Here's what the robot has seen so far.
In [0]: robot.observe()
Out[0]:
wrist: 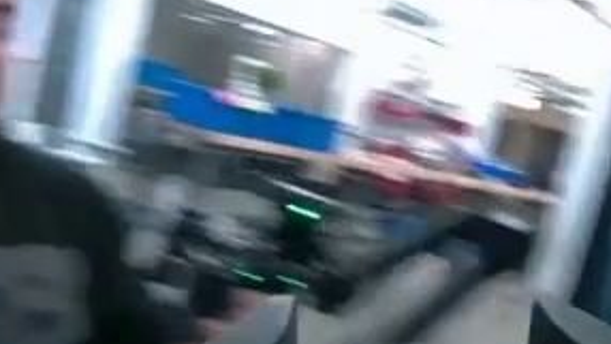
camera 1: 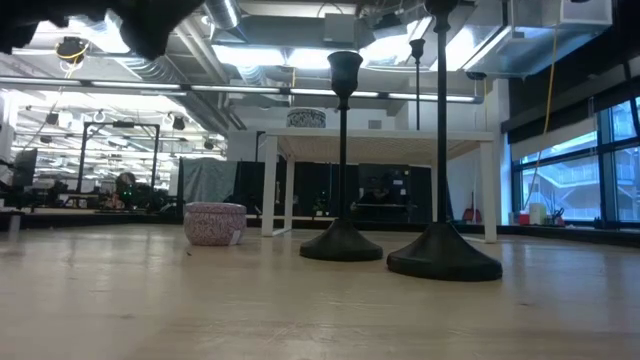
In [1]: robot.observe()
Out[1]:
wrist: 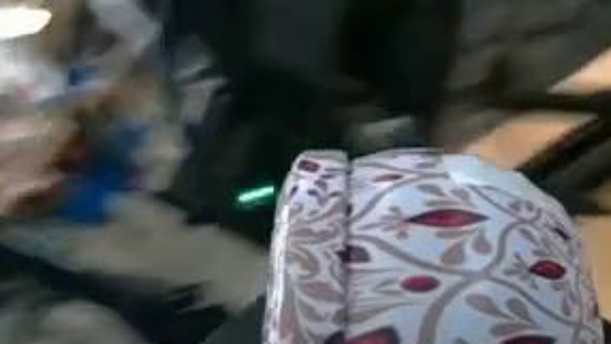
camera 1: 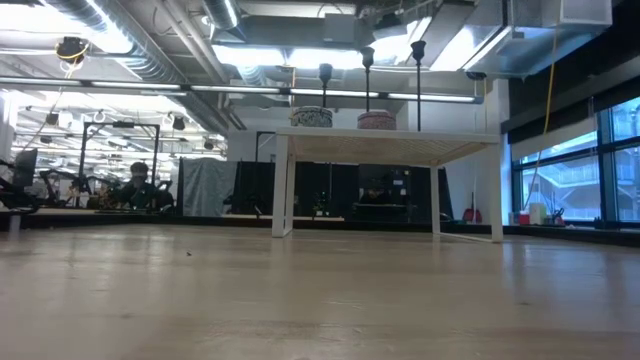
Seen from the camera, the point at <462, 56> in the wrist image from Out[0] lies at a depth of 4.77 metres.
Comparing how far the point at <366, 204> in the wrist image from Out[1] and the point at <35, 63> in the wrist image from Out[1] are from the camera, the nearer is the point at <366, 204> in the wrist image from Out[1].
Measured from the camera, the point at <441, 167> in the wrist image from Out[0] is 4.80 metres away.
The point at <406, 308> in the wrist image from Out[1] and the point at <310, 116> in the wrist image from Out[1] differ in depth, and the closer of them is the point at <406, 308> in the wrist image from Out[1].
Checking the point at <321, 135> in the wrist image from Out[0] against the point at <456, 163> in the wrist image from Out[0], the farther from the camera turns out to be the point at <456, 163> in the wrist image from Out[0].
